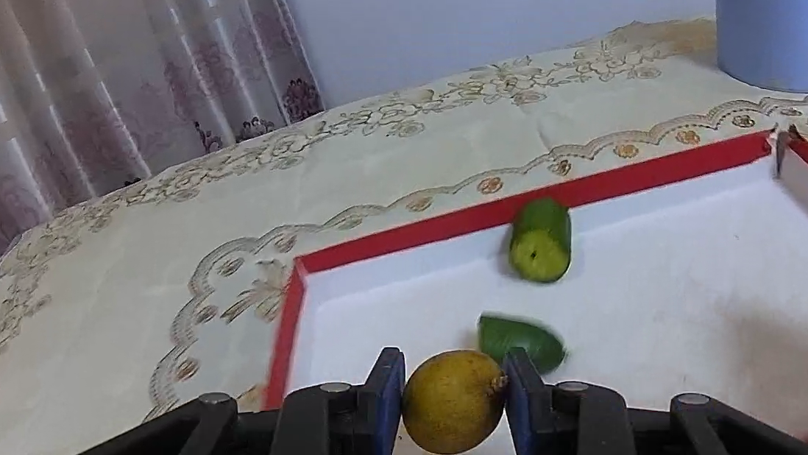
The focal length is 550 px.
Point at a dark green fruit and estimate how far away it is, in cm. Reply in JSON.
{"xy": [492, 329], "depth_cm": 23.6}
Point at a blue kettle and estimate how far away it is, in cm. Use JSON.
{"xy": [795, 9], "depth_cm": 38.2}
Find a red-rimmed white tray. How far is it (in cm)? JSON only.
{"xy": [725, 275], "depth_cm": 26.6}
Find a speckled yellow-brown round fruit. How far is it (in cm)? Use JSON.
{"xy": [451, 408], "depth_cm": 12.8}
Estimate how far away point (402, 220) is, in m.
0.386
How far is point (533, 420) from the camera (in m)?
0.101
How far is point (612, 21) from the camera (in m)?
1.123
